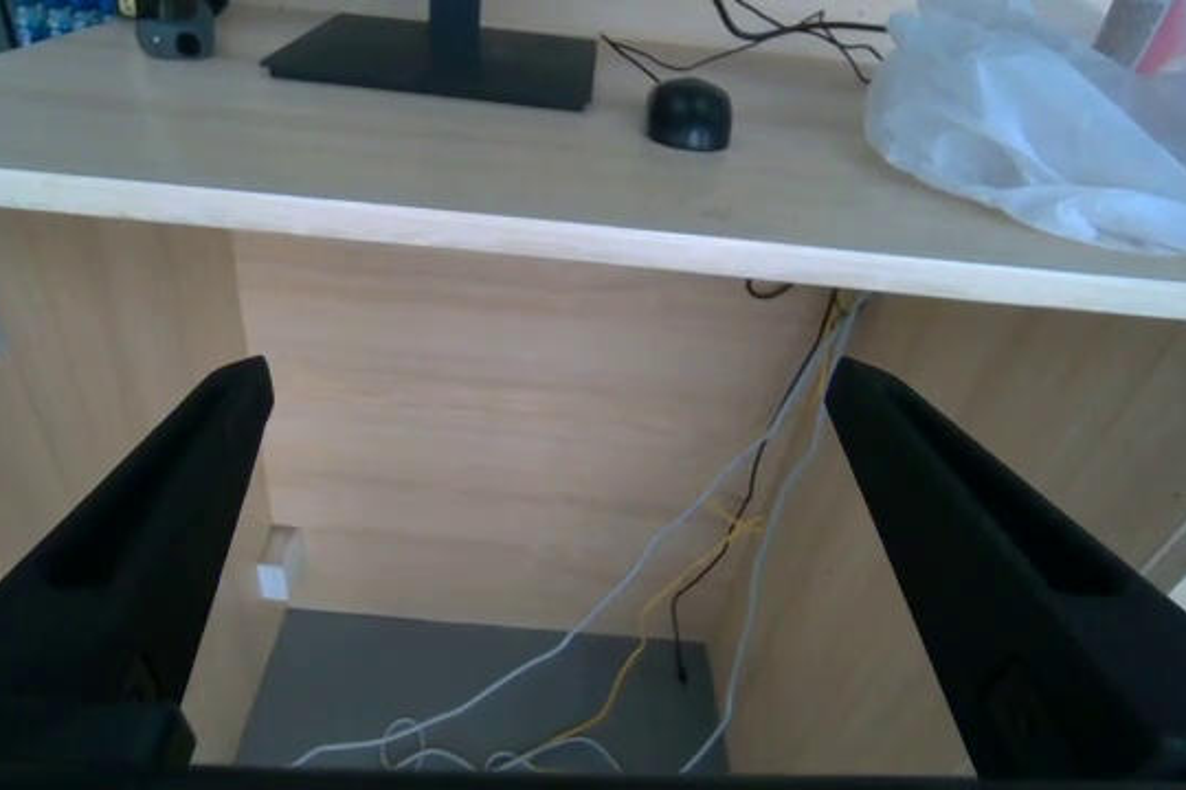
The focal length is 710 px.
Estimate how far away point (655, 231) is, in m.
0.335
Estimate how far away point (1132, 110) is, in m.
0.333
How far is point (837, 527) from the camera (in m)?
0.817
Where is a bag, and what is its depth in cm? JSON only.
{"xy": [1013, 119], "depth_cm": 36.3}
